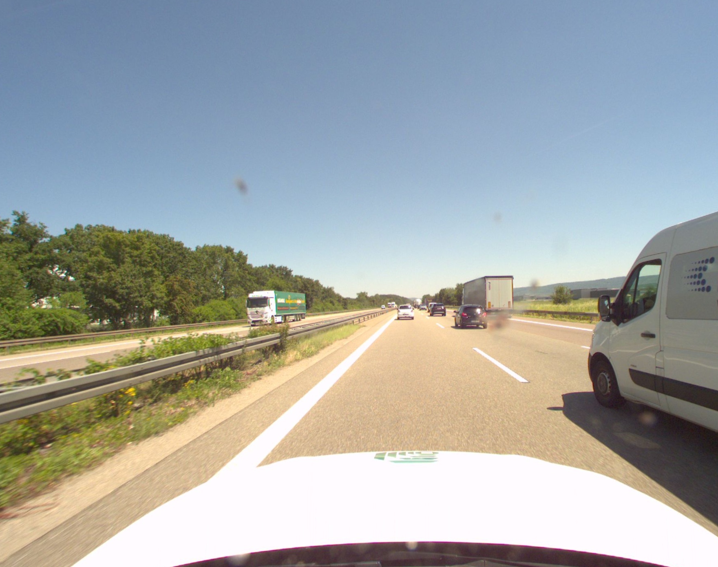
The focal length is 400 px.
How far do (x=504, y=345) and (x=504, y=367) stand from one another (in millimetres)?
5123

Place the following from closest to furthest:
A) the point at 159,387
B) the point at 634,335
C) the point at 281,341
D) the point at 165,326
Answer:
the point at 634,335
the point at 159,387
the point at 281,341
the point at 165,326

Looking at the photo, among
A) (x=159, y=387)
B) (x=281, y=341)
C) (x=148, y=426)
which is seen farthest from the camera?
(x=281, y=341)

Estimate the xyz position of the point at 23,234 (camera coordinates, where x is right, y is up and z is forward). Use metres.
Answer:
(-34.64, 4.88, 45.90)

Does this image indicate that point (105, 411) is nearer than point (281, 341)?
Yes

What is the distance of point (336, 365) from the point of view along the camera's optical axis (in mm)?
10264

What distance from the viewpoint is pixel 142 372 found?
21.5ft

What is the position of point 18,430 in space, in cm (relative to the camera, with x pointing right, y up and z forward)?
(-384, -167, 491)

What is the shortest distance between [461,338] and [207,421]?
515 inches

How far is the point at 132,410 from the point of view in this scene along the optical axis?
20.1ft

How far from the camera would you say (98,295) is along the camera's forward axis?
1423 inches

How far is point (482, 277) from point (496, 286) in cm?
246

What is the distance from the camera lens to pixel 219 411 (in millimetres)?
6141

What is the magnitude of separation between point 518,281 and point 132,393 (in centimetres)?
3251

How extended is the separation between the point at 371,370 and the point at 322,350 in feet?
16.3

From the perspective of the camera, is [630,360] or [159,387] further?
[159,387]

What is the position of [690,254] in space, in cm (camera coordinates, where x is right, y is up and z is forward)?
(344, 29, 375)

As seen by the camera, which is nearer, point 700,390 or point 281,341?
point 700,390

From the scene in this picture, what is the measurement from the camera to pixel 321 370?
938 cm

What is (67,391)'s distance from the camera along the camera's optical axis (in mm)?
5140

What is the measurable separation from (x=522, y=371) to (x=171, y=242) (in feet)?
213

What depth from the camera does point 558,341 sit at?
14.6m

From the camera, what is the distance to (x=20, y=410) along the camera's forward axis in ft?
14.9
